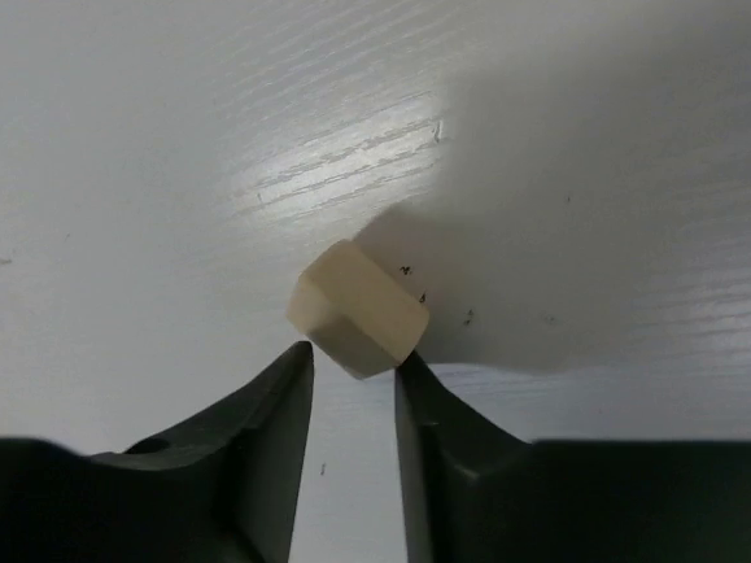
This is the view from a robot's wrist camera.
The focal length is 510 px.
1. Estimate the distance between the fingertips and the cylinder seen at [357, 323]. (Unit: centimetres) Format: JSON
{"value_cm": 2.7}
